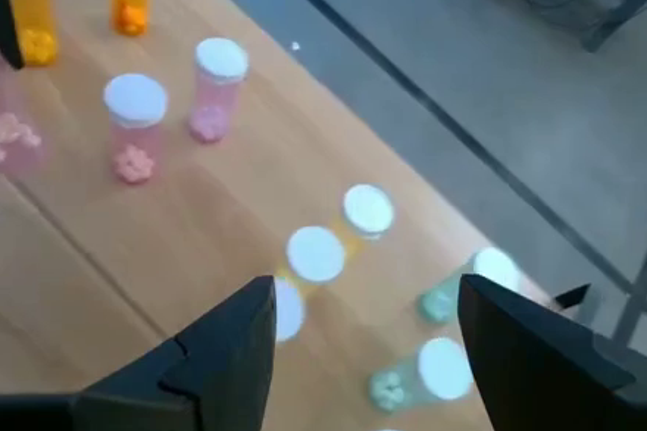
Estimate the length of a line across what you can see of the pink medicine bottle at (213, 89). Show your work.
Actual size: about 2.1 cm
Opposite edges: (195, 88), (236, 92)
Apparent size = sqrt((236 - 195)^2 + (92 - 88)^2) = 41 px
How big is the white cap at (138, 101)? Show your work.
Actual size: about 2.6 cm
Opposite edges: (105, 101), (166, 101)
Apparent size = 166 - 105 = 61 px
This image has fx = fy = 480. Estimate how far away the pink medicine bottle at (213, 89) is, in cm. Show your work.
Distance = focal length * actual size / apparent size = 480 * 2.1 / 41 = 24.6 cm
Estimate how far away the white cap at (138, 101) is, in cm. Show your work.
Distance = focal length * actual size / apparent size = 480 * 2.6 / 61 = 20.5 cm
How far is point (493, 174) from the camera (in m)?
1.866
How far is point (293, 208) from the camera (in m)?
0.291
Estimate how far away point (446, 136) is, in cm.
187.6
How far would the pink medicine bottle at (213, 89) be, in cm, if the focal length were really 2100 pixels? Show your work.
Distance = focal length * actual size / apparent size = 2100 * 2.1 / 41 = 107.6 cm
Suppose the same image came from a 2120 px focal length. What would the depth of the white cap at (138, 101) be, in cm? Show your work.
Distance = focal length * actual size / apparent size = 2120 * 2.6 / 61 = 90.4 cm
